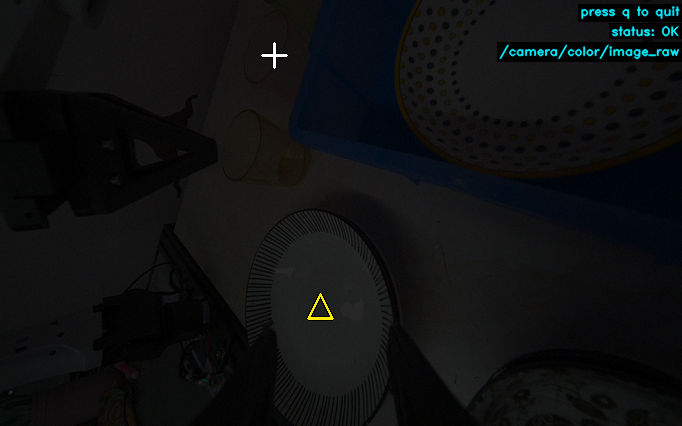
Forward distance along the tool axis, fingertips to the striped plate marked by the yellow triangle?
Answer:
Approx. 14.5 centimeters.
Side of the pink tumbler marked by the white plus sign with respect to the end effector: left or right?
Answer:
Left.
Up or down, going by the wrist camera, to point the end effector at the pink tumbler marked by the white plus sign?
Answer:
Up.
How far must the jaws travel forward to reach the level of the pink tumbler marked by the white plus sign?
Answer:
Approx. 25.2 centimeters.
